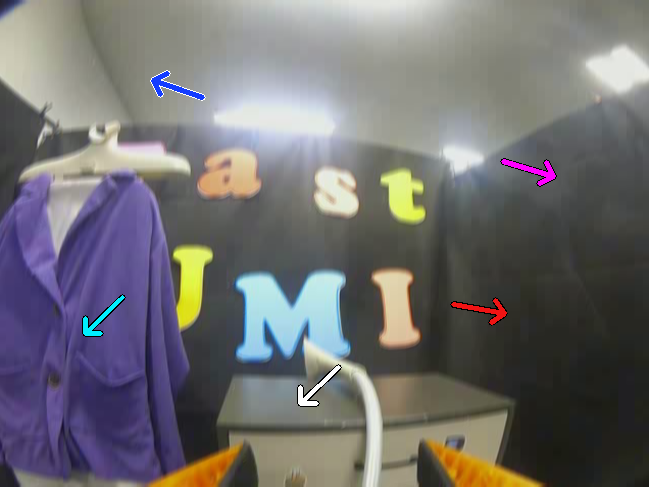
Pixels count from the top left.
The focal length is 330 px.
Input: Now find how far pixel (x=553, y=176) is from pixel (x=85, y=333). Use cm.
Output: The distance is about 123.6 cm.
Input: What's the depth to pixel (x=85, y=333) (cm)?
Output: Its depth is about 37.7 cm.
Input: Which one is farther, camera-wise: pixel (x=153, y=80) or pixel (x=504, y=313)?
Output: The farther one is pixel (x=153, y=80).
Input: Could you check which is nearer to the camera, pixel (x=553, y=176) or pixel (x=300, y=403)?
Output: Pixel (x=300, y=403) is closer to the camera.
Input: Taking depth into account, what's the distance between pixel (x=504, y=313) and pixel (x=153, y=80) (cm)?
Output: It's about 343.3 cm.
